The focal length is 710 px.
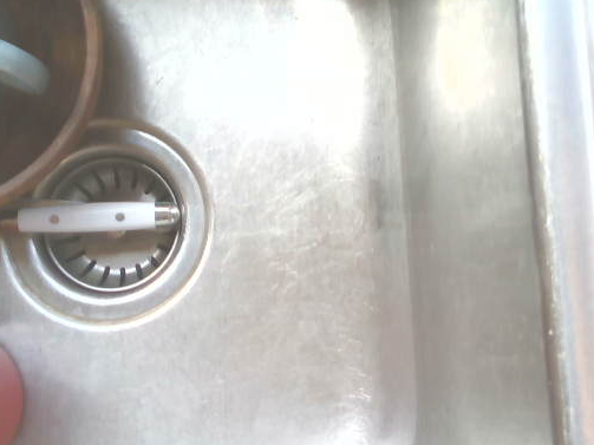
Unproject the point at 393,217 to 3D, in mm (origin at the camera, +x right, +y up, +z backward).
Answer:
(57, 3, -424)

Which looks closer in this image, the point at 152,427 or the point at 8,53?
the point at 8,53

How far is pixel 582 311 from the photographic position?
0.668ft

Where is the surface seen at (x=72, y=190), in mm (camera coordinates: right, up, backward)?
(-133, 19, -426)

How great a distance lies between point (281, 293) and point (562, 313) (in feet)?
0.76

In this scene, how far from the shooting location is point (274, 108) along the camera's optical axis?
1.393ft

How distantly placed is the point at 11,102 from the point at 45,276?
0.334 ft

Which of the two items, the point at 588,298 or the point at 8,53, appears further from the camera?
the point at 8,53

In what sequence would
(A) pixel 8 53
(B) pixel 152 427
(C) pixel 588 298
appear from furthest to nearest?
(B) pixel 152 427 → (A) pixel 8 53 → (C) pixel 588 298

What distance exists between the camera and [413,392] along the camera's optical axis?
1.354 ft

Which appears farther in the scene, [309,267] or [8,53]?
[309,267]

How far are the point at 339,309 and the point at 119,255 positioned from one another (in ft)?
0.44

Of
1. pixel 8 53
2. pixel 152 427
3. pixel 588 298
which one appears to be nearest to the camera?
pixel 588 298

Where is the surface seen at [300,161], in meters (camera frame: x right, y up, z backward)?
(0.002, 0.037, -0.424)

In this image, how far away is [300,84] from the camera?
42.6 centimetres

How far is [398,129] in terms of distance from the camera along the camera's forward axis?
1.395 ft

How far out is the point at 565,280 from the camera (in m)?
0.21

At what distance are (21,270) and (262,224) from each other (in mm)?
140

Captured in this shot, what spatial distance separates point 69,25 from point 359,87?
17.0 cm

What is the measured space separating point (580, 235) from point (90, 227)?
0.925 ft

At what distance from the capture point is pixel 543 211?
0.686 ft

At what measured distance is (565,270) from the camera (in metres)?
0.21

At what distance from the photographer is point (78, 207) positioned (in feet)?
1.33
